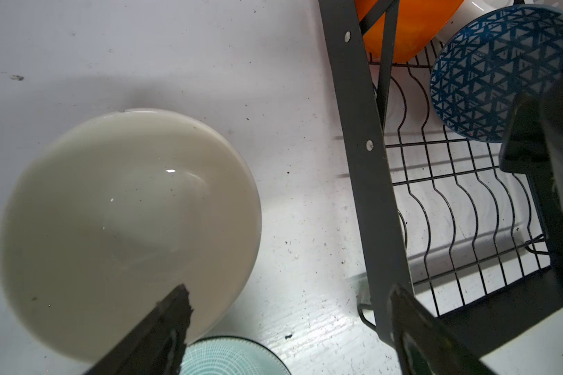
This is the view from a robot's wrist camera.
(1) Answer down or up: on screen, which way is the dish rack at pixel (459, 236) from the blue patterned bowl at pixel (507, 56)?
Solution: Down
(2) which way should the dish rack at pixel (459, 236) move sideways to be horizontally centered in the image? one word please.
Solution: Left
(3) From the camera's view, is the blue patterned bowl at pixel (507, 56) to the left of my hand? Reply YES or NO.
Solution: NO
